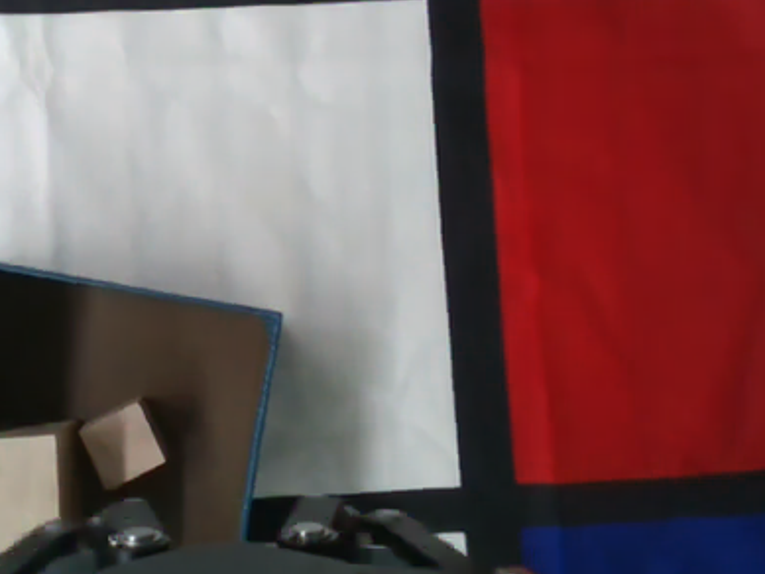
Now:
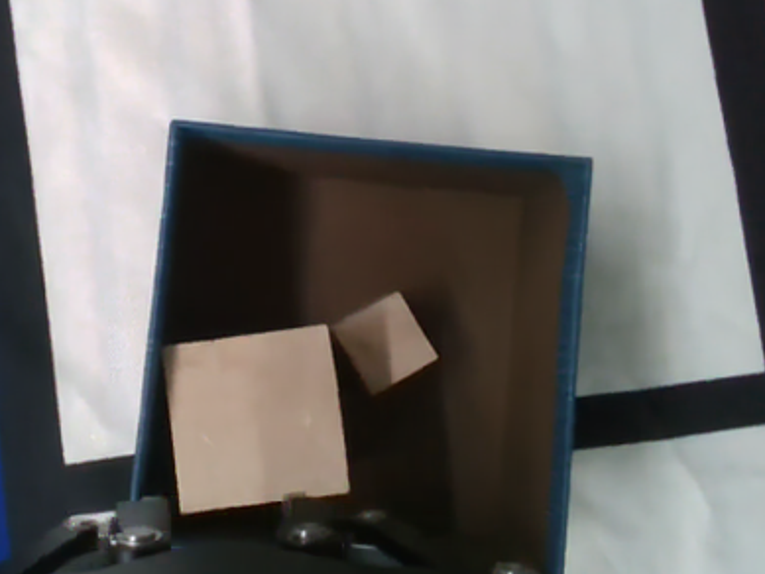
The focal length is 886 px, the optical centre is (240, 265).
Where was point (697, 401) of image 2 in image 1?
[397, 508]
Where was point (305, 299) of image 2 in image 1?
[72, 396]
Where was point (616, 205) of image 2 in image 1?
[345, 334]
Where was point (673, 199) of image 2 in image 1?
[395, 332]
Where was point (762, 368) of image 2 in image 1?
[457, 483]
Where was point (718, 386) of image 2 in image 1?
[417, 495]
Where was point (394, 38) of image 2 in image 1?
[171, 173]
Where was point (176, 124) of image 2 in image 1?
out of view
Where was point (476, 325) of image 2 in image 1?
[218, 428]
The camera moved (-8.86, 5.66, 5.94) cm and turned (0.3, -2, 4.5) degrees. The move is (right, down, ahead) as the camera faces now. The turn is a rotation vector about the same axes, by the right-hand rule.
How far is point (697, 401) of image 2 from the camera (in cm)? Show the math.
In image 1: (397, 508)
Lens distortion: small
Corrected for the turn = (397, 508) rotated by (-0.3, 2, -4.5) degrees = (448, 500)
Disparity in x = 448 - 697 = -249 px
Pixels from centre = 448 - 240 = 208 px
Depth = (focal length * move right - pixels from centre * move ahead) / disparity = (886 * (-8.86) - 208 * 5.94) / (-249) = (-7849.96 - 1235.52) / (-249) = -9085.48 / (-249) = 36.5 cm
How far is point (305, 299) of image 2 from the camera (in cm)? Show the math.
In image 1: (72, 396)
Lens distortion: small
Corrected for the turn = (72, 396) rotated by (-0.3, 2, -4.5) degrees = (115, 411)
Disparity in x = 115 - 305 = -190 px
Pixels from centre = 115 - 240 = -125 px
Depth = (focal length * move right - pixels from centre * move ahead) / disparity = (886 * (-8.86) - (-125) * 5.94) / (-190) = (-7849.96 - (-742.5)) / (-190) = -7107.46 / (-190) = 37.4 cm
